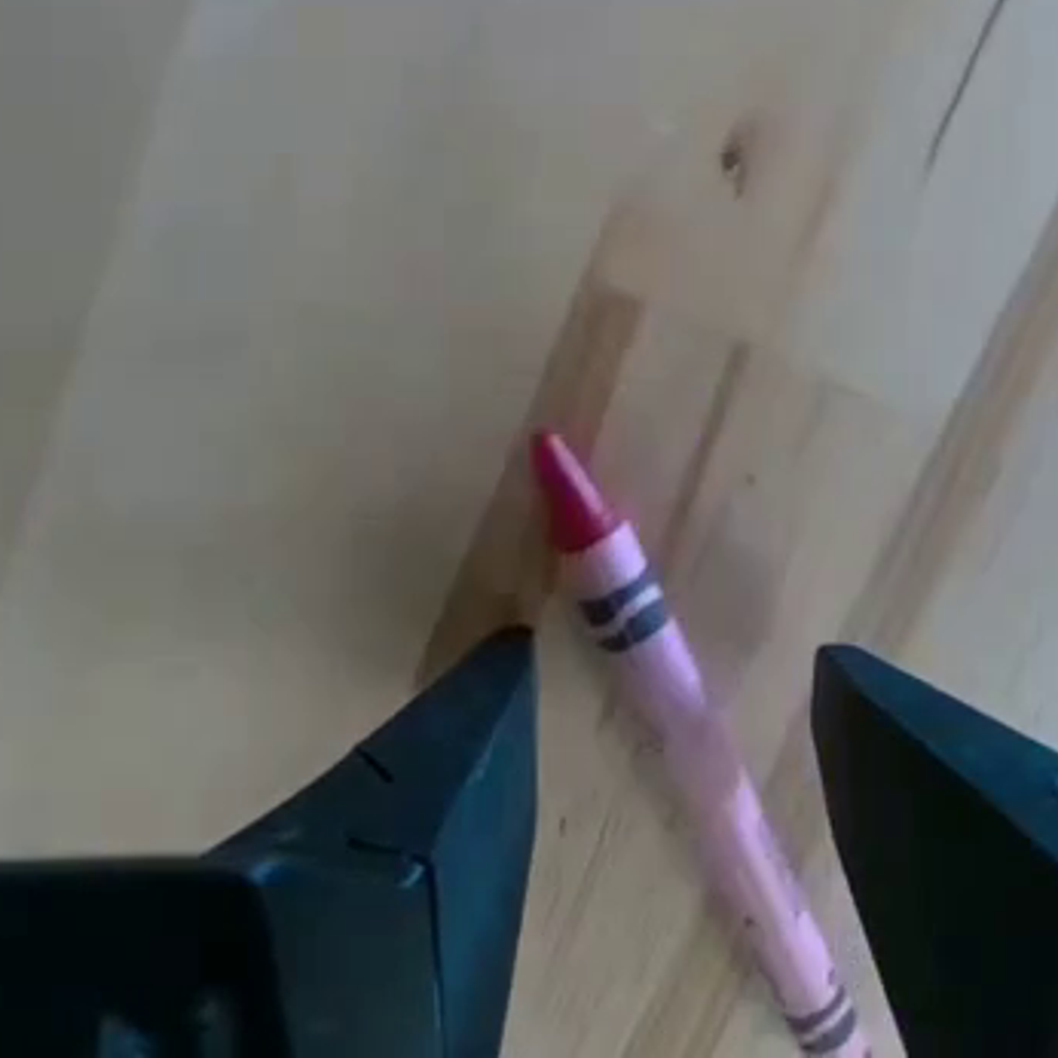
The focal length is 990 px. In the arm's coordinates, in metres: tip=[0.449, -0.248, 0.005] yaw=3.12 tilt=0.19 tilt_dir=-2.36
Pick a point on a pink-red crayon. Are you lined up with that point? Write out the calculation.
Pink-red crayon: at (622, 600)
Spot straight below the gripper: (695, 662)
Error right in the image ≈ -0.009 m
Error up in the image ≈ 0.008 m
Image right, in the arm's axes = (cos(yaw), sin(yaw)) = (cos(3.12), sin(3.12)) = (-1.000, 0.022)
Image up, in the arm's axes = (-sin(yaw), cos(yaw)) = (-0.022, -1.000)
Move = error right × image right + error up × image up = -0.009 × (-1.000, 0.022) + 0.008 × (-0.022, -1.000) = (0.009, -0.008) m
Goal = tip + move = (0.449, -0.248) + (0.009, -0.008) = (0.458, -0.256) m
Length of the move = √(0.009² + (-0.008)²) = 0.012 m
Lined up (within 0.02 m)? 0.012 < 0.02, so yes
